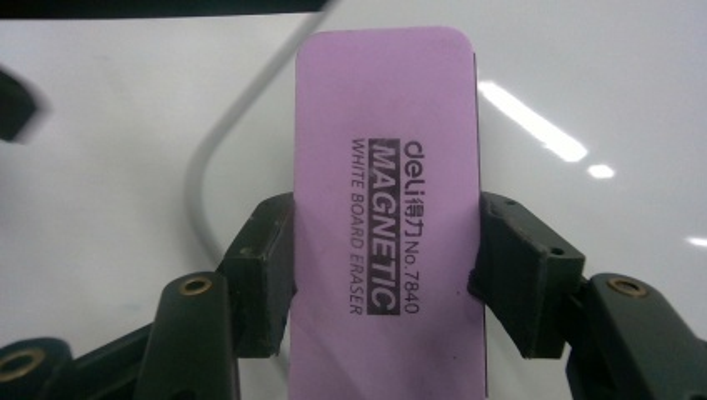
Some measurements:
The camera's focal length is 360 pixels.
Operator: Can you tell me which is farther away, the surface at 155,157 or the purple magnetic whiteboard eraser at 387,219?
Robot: the surface at 155,157
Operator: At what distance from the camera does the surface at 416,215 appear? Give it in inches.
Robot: 3.7 inches
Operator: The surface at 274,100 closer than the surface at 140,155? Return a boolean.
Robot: true
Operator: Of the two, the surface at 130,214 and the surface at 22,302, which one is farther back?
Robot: the surface at 130,214
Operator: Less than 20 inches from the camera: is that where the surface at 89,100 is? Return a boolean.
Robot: true
